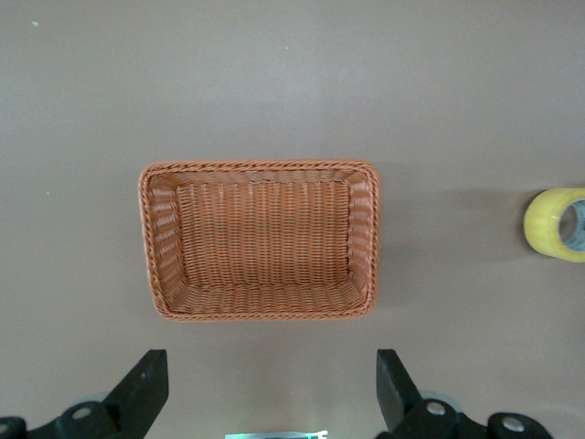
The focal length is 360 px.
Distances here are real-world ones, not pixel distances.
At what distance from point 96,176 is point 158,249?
0.509ft

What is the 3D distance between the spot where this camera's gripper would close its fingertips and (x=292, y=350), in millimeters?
490

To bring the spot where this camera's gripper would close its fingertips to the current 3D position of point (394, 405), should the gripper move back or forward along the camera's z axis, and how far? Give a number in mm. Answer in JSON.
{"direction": "back", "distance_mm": 41}

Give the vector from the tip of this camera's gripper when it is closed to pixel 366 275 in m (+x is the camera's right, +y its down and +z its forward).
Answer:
(0.120, 0.019, 0.388)

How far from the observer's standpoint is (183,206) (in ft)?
1.845

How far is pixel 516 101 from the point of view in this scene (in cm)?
53.7

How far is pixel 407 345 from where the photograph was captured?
0.628 m

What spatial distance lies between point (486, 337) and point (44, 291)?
771 mm

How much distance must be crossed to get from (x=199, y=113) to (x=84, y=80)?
17.4 centimetres

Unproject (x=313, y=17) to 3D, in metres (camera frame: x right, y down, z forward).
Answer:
(0.027, -0.295, 0.505)

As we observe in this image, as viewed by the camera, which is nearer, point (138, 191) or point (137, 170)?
point (138, 191)

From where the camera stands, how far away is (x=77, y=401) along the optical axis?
64.1 cm

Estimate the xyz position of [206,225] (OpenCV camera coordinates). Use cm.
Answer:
(-14.4, 0.3, 57.1)

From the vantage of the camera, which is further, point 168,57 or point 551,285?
point 551,285

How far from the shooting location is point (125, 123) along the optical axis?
53.4 cm

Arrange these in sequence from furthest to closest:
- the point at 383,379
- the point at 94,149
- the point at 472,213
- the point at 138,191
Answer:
the point at 472,213, the point at 94,149, the point at 138,191, the point at 383,379

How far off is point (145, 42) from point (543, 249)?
2.234 ft

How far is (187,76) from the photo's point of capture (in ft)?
1.706

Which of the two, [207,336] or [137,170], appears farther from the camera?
[207,336]

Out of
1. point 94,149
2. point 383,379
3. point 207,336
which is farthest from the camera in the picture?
point 207,336

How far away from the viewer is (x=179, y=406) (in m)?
0.648

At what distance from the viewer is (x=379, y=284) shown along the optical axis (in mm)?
601

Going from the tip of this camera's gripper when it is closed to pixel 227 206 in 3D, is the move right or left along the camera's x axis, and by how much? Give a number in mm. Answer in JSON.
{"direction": "left", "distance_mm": 98}

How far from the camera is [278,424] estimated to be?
26.00 inches

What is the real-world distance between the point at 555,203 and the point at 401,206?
22.6cm

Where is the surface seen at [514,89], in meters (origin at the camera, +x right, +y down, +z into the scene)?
(0.332, -0.204, 0.533)

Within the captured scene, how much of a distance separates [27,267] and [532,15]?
0.874m
